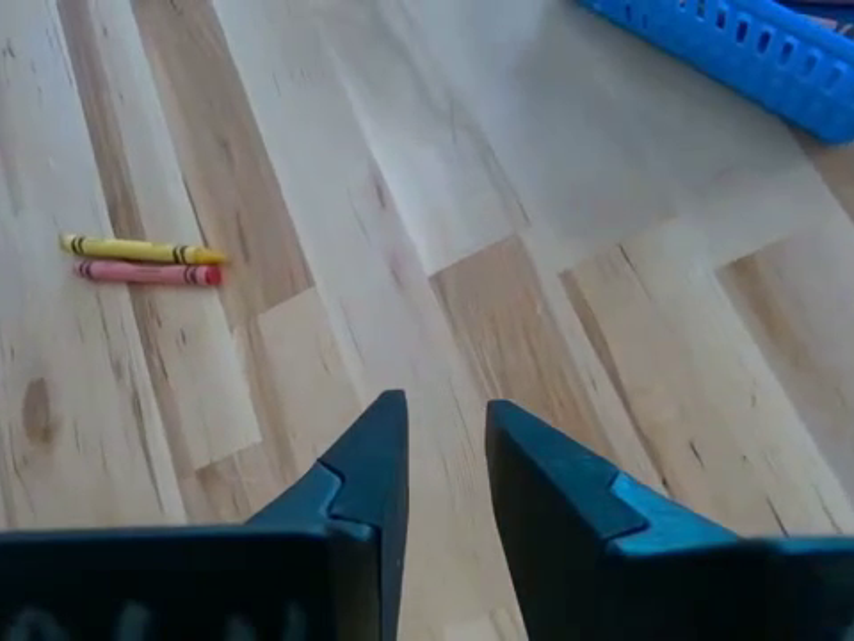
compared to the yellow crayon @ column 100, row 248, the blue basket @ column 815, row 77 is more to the right in this shot.
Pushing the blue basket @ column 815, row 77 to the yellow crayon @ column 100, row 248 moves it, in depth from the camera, farther
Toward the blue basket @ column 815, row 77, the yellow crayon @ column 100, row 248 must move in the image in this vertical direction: up.
